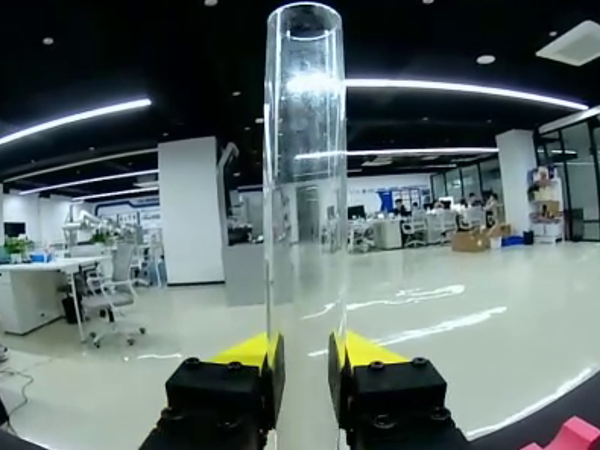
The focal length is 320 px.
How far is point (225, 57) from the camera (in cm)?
307.9
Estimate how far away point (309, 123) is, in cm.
9.4
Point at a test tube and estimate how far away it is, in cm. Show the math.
Location: (303, 60)
Edges: (268, 283), (344, 283)
Size in pixels = 344 - 268 = 76 px
Actual size ≈ 2.3 cm
Distance from the camera = focal length · actual size / size in pixels = 320 · 2.3 / 76 = 9.7 cm
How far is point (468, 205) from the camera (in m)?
5.47
